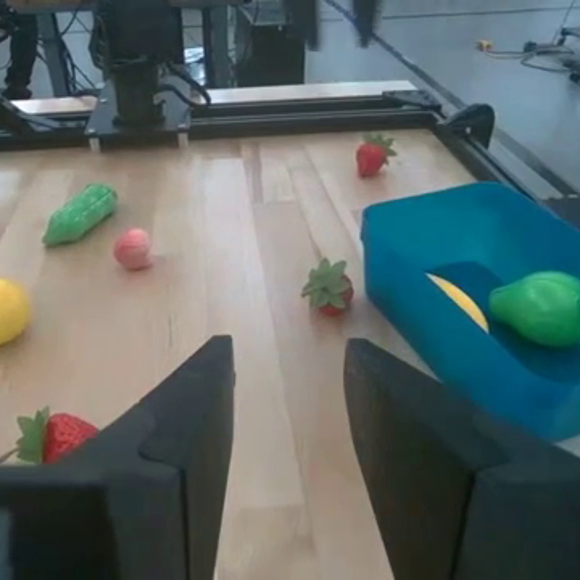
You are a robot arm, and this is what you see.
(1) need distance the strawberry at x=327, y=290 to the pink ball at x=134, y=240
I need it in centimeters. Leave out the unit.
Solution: 16.3
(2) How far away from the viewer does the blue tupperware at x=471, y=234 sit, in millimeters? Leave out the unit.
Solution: 423
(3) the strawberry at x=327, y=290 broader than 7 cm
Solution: no
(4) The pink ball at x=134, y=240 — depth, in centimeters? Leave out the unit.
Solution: 43.1
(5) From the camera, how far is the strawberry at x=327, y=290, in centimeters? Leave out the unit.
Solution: 38.2
